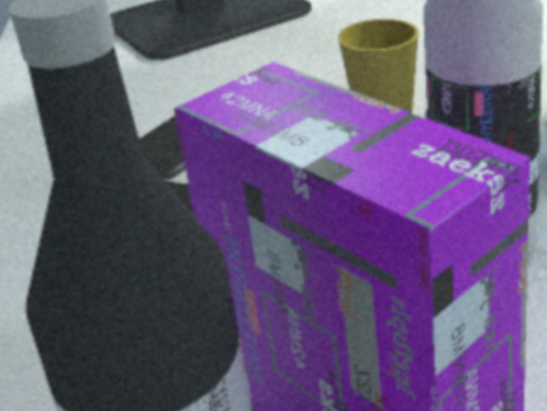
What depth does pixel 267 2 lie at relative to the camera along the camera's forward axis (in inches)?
42.10

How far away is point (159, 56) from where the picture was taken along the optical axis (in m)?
0.977

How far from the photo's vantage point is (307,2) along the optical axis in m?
1.055

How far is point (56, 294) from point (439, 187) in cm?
14.6

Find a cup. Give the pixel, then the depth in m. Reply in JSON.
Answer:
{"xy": [381, 66], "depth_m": 0.723}

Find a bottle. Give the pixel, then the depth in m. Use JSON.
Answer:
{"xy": [135, 312], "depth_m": 0.315}

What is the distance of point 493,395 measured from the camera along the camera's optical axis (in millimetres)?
399

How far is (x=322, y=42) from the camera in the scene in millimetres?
975

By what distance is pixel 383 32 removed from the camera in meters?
0.774

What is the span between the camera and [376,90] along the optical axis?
0.740 m

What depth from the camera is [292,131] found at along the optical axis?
38.9 centimetres

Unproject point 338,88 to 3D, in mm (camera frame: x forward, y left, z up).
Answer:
(419, -31, 56)

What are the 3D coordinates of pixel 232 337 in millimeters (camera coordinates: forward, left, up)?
(352, 16, -51)

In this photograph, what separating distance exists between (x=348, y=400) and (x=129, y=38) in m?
0.694
